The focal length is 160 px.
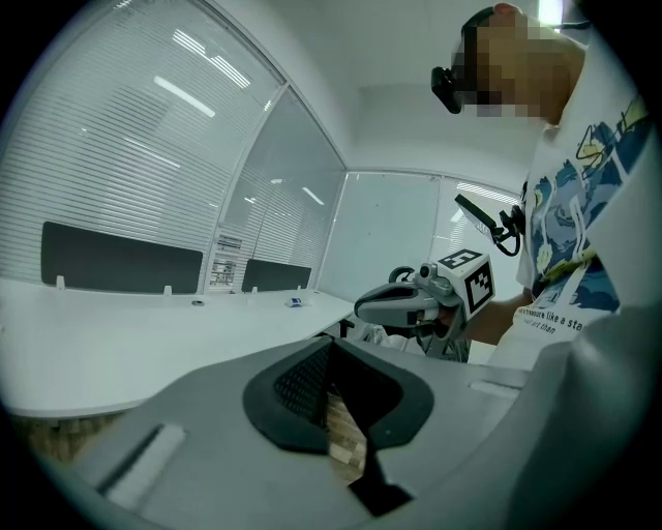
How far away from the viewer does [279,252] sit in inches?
49.14

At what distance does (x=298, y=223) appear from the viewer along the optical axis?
1.373 metres

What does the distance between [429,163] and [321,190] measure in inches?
50.49

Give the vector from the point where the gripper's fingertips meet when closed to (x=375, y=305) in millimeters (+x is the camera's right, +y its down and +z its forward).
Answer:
(47, 2, 76)

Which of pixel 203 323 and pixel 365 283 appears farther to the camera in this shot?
pixel 365 283

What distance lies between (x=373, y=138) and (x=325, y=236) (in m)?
1.510

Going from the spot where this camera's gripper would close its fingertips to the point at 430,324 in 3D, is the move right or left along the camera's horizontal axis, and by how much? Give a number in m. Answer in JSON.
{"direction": "right", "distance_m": 0.127}

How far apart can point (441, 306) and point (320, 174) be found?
63.94 inches

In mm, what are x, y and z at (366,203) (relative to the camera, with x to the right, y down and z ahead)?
(409, -676, 1727)

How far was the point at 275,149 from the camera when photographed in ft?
3.149

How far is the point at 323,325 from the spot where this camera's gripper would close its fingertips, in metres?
0.851

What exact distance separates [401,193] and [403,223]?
0.357 meters

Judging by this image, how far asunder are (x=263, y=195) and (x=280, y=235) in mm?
347

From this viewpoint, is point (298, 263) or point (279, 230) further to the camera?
point (298, 263)

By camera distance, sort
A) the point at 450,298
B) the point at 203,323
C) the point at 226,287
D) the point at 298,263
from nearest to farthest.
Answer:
the point at 450,298, the point at 203,323, the point at 226,287, the point at 298,263

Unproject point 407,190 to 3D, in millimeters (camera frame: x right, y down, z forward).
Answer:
(830, -777, 1535)

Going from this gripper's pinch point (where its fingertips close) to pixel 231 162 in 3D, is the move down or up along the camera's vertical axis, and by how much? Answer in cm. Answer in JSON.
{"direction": "up", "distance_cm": 63.3}

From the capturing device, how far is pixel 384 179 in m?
1.663

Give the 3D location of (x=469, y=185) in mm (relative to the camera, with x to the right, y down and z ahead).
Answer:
(1457, -804, 1240)

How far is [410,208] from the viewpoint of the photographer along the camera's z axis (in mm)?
1508

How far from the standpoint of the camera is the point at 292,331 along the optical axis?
0.722m

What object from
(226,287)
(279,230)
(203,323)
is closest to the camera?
(203,323)

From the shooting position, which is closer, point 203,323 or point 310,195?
point 203,323

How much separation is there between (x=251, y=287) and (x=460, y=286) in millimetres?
1145

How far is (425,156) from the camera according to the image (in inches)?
57.03

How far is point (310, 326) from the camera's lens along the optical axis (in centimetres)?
83.7

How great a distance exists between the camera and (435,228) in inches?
54.08
